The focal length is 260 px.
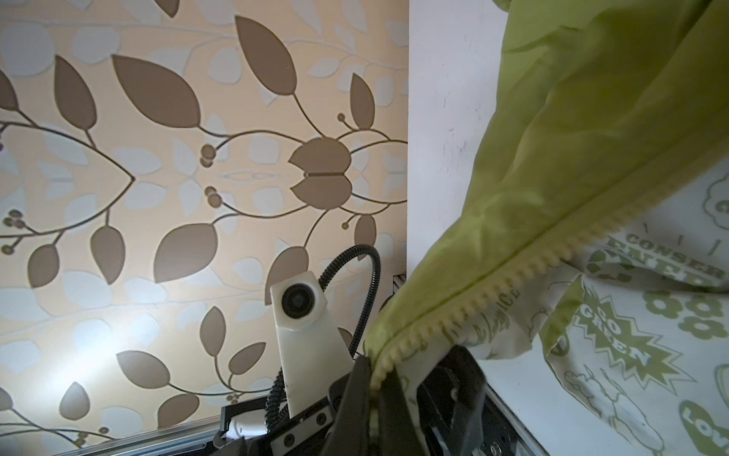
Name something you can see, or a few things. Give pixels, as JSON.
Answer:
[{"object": "zipper", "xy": [513, 276]}]

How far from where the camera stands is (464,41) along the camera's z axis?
34.8 centimetres

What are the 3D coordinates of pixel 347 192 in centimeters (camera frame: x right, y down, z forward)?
(-6.1, -6.7, 61.1)

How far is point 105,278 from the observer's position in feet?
1.657

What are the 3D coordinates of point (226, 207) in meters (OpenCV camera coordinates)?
(-0.314, -0.029, 0.542)

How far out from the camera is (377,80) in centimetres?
58.2

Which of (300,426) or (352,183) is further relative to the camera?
(352,183)

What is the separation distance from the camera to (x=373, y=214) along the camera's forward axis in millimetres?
640

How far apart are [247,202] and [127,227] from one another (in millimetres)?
221

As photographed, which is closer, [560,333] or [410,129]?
[560,333]

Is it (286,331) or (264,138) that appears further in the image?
(264,138)

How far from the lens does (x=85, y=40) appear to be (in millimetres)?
434

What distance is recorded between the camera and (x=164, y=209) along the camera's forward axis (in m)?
0.511

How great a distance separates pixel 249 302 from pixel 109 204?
1.040 feet

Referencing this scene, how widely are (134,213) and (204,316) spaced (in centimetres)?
24.2

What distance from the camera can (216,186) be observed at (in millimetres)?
529

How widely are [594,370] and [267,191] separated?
22.49 inches

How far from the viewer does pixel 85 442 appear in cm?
55.4
